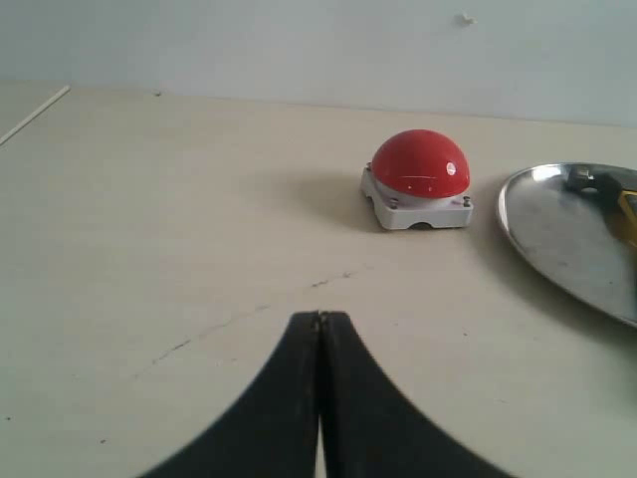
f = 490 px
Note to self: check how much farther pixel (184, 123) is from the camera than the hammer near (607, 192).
0.117 meters.
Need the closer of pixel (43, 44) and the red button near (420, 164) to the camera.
The red button near (420, 164).
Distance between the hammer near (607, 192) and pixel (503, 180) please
0.103 meters.
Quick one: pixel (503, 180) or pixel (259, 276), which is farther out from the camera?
Pixel (503, 180).
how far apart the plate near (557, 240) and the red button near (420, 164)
0.148 meters.
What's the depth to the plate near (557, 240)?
0.457 meters.
